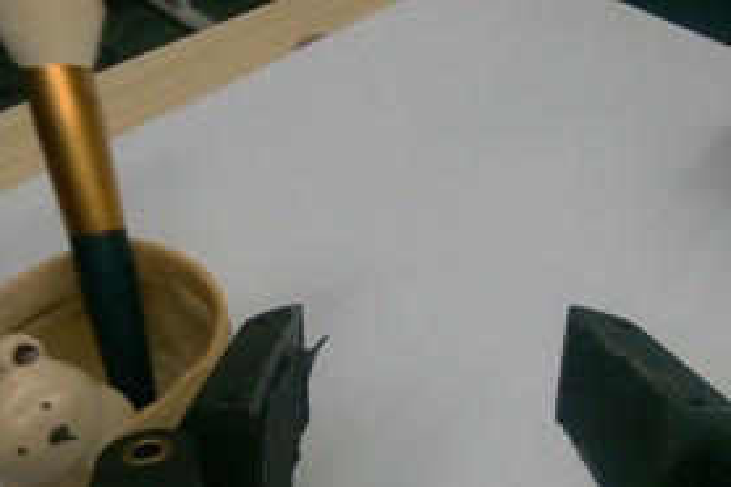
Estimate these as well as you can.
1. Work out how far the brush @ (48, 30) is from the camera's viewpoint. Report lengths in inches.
5.8 inches.
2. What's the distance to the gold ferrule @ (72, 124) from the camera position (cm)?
15.6 centimetres.
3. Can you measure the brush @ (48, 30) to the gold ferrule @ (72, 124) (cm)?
2.4 centimetres.
